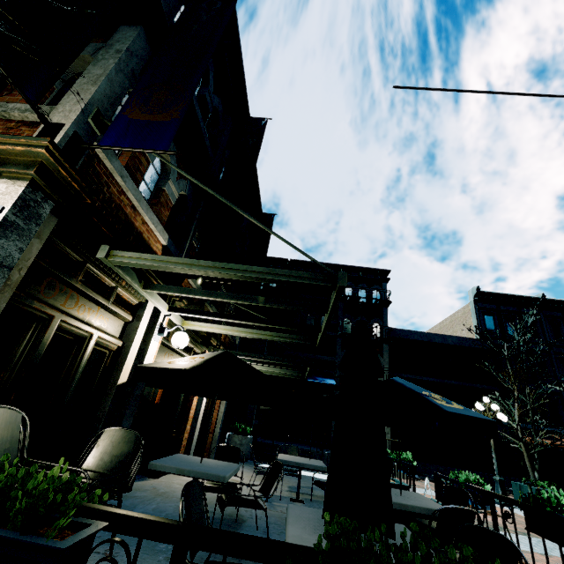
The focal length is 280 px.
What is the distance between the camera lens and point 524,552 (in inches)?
217

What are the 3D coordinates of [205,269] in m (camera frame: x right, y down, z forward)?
(-0.92, -0.15, 3.39)

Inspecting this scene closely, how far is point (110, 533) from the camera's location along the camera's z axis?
3586 millimetres

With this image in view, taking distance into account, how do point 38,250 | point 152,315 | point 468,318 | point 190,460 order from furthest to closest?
point 468,318, point 152,315, point 190,460, point 38,250

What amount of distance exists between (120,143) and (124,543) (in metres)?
3.31

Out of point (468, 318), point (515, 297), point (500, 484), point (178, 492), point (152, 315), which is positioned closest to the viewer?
point (152, 315)

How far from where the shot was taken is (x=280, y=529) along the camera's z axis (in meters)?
4.63

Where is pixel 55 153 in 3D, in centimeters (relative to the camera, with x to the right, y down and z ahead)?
(-204, -116, 255)

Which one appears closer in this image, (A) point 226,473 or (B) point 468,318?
(A) point 226,473

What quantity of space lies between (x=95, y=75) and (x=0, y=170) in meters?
1.61

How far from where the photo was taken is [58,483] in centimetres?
146

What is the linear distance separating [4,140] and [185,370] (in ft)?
9.64

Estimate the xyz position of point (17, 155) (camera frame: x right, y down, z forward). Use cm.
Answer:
(-240, -115, 255)

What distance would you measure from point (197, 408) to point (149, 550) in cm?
487

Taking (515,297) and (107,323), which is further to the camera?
(515,297)

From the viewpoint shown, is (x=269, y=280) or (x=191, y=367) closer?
(x=269, y=280)

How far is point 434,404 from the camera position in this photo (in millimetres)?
3787

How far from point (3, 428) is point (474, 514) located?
5.02 m

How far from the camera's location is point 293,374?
9.65m

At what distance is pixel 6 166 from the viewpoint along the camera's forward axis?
8.34 ft

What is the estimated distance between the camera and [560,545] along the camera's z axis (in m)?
3.48

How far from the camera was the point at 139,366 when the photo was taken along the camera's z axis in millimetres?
4164

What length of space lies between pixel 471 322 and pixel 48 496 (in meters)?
29.4
